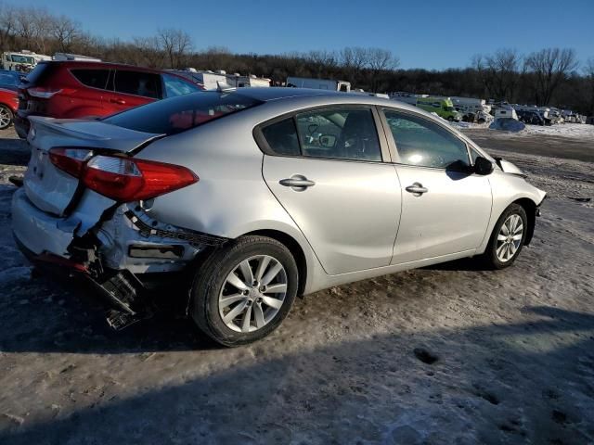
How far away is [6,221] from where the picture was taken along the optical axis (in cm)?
467

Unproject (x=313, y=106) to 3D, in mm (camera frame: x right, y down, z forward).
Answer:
(109, -782, 3203)

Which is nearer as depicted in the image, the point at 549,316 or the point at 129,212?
the point at 129,212

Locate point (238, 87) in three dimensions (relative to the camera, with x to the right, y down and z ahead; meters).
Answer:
(-0.46, -1.08, 3.81)

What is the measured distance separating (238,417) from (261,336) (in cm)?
69

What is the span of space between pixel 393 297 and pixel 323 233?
3.62ft

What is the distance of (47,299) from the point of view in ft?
10.6

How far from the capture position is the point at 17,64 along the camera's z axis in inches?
1996

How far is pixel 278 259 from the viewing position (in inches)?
112

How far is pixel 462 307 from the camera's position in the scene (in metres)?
3.76

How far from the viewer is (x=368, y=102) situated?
351cm

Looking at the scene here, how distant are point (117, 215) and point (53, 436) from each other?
1.05m

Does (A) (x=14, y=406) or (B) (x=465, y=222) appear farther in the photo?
(B) (x=465, y=222)

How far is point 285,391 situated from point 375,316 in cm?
115

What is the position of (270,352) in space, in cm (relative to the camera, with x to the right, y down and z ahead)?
(-16, 78, 286)

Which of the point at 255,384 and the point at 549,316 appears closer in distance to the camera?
the point at 255,384

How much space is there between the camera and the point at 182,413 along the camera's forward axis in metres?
2.29

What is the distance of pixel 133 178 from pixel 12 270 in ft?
6.14

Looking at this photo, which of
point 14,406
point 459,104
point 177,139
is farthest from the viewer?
point 459,104

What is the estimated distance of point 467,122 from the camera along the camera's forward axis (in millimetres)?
46406

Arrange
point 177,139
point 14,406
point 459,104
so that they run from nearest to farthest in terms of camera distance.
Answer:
point 14,406, point 177,139, point 459,104

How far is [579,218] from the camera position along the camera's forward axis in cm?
732

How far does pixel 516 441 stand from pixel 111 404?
76.8 inches
